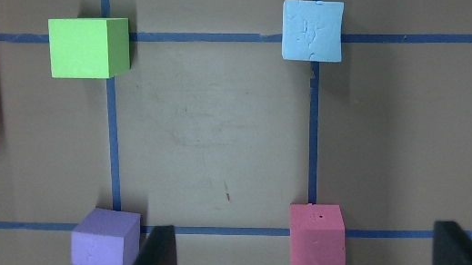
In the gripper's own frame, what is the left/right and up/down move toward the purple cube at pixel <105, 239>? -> 193 mm to the left and 149 mm down should do it.
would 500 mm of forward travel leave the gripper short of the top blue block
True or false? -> False.
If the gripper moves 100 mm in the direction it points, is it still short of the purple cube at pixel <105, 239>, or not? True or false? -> True.
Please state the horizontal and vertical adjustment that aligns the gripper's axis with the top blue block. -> Move 29 mm to the right and 86 mm up to align with the top blue block.
